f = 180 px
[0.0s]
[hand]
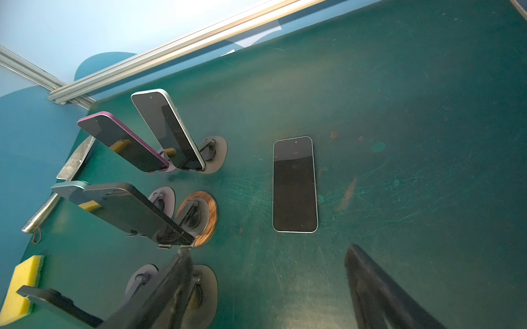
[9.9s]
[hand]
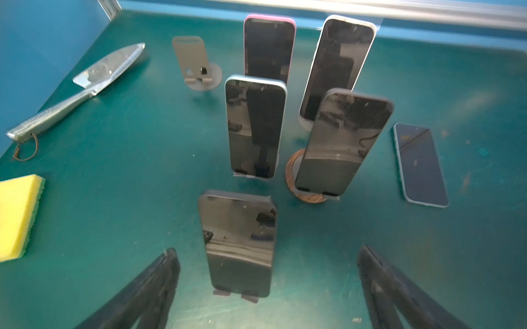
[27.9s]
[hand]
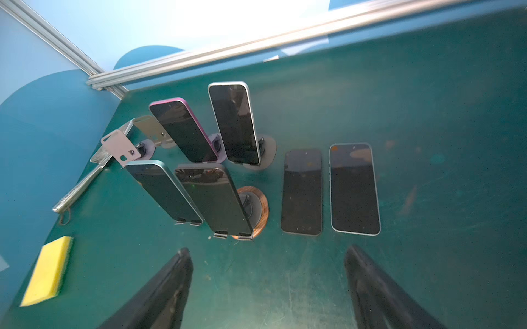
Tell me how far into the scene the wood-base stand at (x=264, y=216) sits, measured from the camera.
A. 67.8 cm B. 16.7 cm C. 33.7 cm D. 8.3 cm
C.
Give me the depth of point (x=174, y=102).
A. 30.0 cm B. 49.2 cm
A.
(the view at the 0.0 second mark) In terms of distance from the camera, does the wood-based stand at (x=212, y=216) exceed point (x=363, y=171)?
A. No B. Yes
B.
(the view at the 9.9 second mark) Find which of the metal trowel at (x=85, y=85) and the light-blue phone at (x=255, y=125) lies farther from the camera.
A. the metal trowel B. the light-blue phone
A.
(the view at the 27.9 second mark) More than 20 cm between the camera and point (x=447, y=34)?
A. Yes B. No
A.
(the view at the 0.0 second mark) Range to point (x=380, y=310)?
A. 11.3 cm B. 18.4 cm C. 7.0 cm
C.
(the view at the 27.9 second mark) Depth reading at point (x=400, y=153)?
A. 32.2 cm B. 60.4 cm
A.
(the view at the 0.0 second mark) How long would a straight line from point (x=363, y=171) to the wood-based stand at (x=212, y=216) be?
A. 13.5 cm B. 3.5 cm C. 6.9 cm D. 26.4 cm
D.
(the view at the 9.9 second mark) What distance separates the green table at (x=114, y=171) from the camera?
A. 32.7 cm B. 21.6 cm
A.
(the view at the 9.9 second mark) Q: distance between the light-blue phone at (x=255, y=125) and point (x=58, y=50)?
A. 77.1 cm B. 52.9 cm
B.
